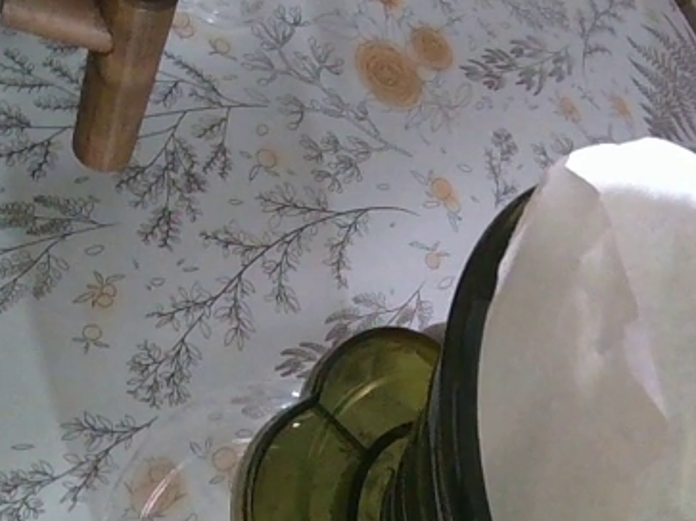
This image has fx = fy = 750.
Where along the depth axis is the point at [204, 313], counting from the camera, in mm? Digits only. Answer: 288
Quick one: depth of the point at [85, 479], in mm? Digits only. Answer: 244
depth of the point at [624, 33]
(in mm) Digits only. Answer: 539
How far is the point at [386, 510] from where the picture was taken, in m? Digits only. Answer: 0.159
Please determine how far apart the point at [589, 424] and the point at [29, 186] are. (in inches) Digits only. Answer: 9.2
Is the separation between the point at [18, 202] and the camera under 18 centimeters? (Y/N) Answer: N
